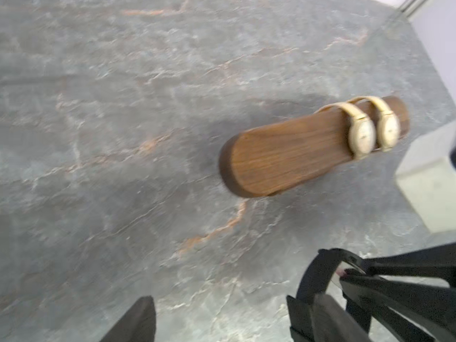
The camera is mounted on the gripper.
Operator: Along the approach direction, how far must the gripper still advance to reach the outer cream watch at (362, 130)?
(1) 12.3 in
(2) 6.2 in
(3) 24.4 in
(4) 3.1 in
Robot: 2
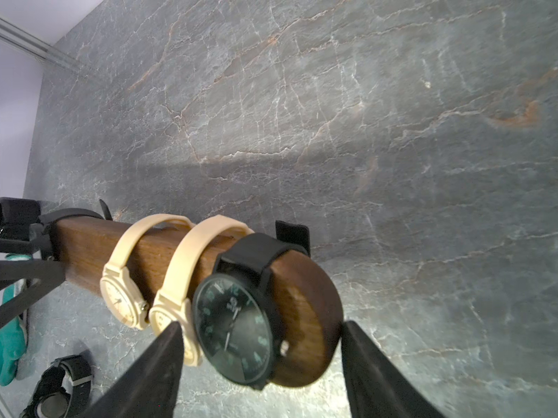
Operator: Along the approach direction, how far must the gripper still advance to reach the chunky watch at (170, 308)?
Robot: 0.4 in.
